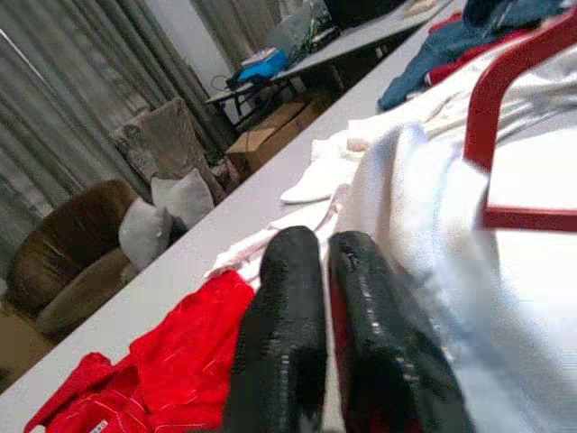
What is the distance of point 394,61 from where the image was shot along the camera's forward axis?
2.768 ft

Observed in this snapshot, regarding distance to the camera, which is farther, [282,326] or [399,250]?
[399,250]

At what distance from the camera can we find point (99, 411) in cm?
26.2

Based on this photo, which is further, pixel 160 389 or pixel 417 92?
pixel 417 92

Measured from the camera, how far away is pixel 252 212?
1.942 ft

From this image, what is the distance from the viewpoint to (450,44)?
0.579m

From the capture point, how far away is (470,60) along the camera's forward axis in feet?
1.699

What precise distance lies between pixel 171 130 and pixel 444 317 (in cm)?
135.6

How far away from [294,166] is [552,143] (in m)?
0.390

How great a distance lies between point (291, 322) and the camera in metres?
0.062

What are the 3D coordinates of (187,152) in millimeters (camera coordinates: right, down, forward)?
(-372, -236, 1309)

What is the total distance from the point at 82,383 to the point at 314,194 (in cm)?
34.1

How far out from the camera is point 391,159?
0.097 meters

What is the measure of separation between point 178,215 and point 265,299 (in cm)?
126.2

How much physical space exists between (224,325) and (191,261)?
0.818 ft

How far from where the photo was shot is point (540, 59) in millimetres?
84

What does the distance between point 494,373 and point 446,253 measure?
26mm

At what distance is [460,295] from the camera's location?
0.259 ft

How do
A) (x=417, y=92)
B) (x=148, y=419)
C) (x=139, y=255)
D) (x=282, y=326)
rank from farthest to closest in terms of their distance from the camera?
(x=139, y=255), (x=417, y=92), (x=148, y=419), (x=282, y=326)

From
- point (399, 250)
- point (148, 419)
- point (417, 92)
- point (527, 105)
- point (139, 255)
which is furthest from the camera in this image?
point (139, 255)

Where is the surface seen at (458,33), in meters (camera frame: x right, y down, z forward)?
(0.269, -0.295, 0.578)

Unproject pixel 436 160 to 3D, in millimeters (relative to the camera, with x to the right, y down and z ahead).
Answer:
(38, -15, 95)

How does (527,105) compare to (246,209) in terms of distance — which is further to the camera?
(246,209)
